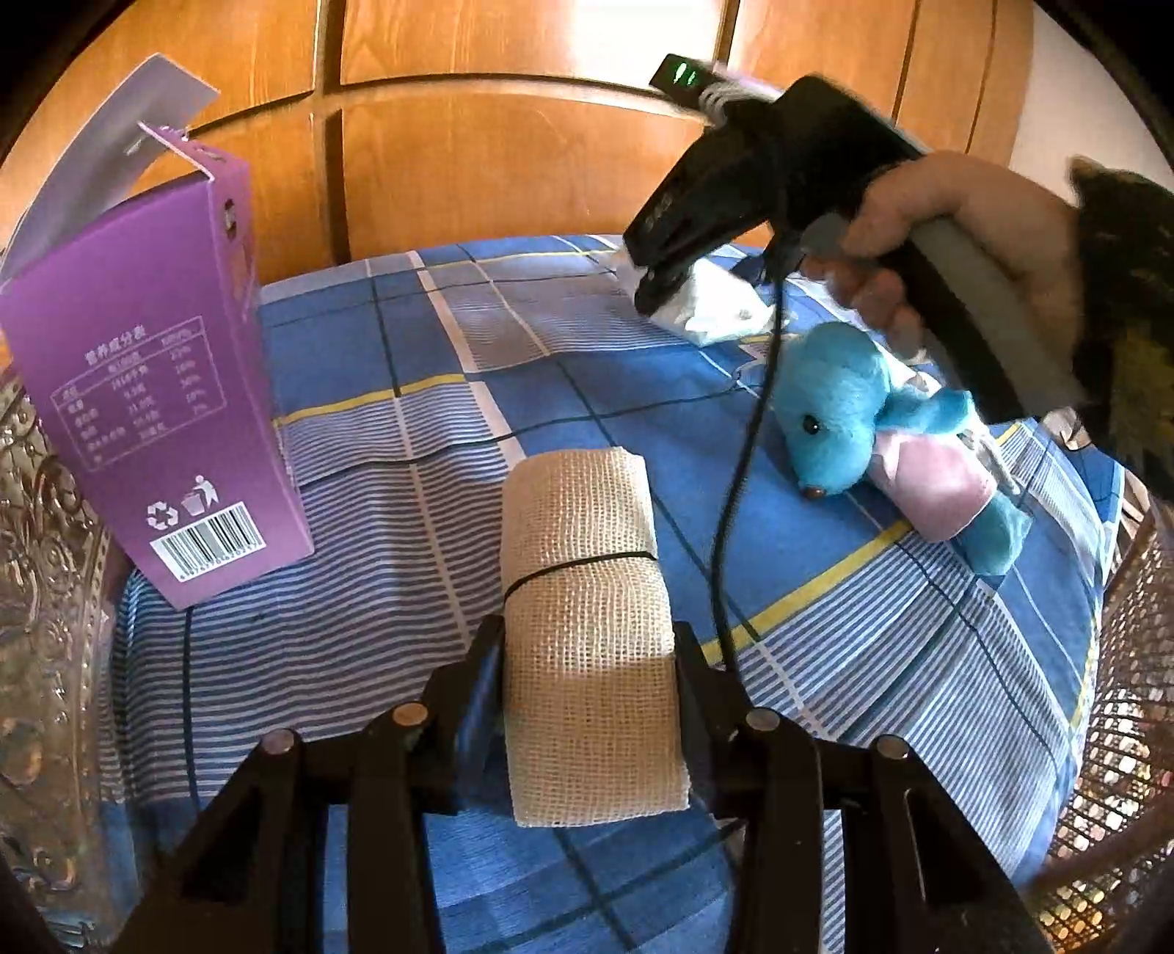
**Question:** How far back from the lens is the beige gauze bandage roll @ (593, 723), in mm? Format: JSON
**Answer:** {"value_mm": 92}

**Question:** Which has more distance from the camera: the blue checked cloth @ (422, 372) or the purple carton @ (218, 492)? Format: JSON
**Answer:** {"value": "blue checked cloth"}

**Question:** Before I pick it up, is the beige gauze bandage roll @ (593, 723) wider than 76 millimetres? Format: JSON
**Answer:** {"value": false}

